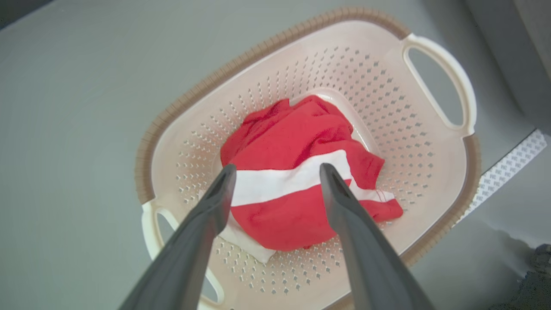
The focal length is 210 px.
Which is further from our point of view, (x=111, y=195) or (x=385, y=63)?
(x=111, y=195)

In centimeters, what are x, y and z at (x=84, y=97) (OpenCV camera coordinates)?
(-27.3, -9.6, 28.5)

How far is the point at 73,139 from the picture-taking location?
0.921ft

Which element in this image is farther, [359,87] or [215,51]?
[215,51]

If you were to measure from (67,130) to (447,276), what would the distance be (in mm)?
616

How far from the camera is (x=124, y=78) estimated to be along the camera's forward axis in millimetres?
294

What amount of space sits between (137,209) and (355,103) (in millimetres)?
330

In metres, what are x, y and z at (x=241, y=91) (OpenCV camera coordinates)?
(-0.036, -0.076, 0.216)

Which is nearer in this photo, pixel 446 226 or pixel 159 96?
pixel 446 226

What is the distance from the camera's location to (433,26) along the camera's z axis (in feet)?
1.148

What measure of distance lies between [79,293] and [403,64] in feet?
1.605

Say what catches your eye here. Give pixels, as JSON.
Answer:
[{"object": "clothing", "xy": [293, 137]}]

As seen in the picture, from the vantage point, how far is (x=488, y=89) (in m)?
0.326

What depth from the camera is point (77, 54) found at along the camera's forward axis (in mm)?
284

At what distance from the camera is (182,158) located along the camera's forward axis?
238mm

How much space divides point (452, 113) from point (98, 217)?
1.917 ft

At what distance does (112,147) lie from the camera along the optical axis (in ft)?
0.948

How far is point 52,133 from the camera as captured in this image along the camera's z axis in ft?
0.906
